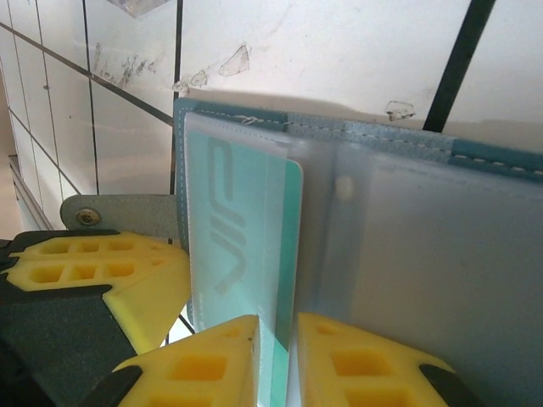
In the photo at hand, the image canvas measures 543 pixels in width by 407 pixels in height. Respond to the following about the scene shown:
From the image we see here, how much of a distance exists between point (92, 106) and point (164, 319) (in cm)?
14.7

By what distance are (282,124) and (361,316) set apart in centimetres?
5.3

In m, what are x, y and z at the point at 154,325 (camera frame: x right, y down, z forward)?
(-0.044, 0.044, 0.125)

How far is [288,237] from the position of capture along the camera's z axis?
0.277ft

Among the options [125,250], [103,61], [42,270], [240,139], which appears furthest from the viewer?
[103,61]

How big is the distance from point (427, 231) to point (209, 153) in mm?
67

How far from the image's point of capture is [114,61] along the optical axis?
0.168 m

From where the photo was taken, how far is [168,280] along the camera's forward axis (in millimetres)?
130

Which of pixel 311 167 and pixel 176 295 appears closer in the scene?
pixel 311 167

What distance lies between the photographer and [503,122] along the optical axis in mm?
58

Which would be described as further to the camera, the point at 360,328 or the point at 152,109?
the point at 152,109

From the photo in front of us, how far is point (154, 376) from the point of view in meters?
0.061

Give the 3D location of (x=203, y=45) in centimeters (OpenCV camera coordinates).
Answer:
(-2.3, -5.5, 11.4)

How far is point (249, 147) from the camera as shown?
0.088 metres

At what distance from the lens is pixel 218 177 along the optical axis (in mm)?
102

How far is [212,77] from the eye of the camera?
0.114 meters

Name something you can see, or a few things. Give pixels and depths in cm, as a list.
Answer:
- sleeved teal card (288,222): 8.3 cm

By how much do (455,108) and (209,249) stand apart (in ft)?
0.278
